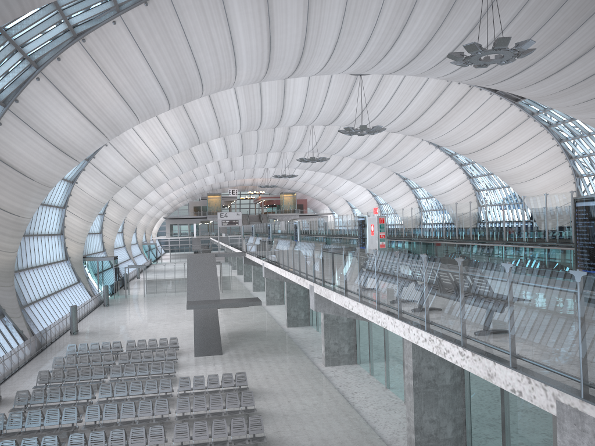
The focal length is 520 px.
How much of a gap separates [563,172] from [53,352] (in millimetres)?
47926

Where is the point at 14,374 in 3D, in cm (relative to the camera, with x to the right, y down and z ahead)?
(-1320, 705, 2401)

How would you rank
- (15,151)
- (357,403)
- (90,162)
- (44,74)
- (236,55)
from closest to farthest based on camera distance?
(357,403) → (44,74) → (15,151) → (236,55) → (90,162)

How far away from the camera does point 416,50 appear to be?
31501mm

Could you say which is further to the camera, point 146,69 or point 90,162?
point 90,162

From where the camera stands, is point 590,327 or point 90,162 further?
point 90,162

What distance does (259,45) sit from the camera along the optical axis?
27858 millimetres

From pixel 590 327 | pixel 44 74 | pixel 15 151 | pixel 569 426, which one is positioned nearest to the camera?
pixel 590 327

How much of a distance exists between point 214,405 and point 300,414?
2946 millimetres

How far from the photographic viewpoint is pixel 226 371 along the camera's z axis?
77.0 ft

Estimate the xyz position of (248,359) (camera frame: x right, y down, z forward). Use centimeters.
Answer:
(-243, 676, 2546)

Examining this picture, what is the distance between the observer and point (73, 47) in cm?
2324

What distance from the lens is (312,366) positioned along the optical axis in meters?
23.8

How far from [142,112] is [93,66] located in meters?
5.13

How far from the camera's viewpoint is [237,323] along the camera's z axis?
35.4m

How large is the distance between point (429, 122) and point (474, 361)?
47.4m

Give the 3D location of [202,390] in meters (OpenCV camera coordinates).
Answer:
(-3.83, 6.75, 20.75)

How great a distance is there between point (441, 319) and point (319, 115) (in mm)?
44154

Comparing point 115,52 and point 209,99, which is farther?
point 209,99

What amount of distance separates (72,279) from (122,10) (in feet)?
92.6

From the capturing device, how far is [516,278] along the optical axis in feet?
16.6

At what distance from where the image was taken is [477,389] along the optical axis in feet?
46.0

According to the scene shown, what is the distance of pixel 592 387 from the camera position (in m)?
4.12
